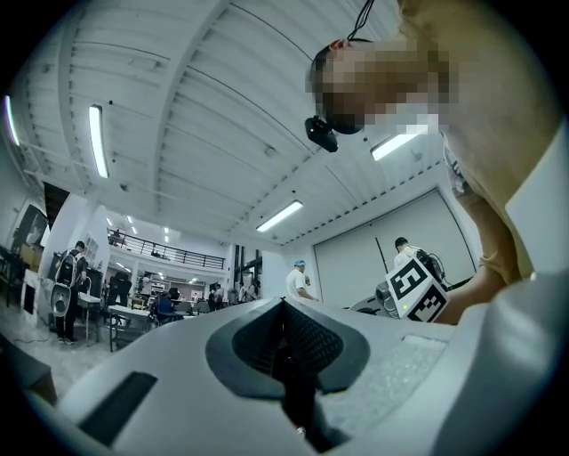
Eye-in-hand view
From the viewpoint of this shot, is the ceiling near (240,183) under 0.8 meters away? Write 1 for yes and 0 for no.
0
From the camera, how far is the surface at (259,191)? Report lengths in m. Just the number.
2.25
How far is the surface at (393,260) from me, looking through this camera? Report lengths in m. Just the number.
2.49
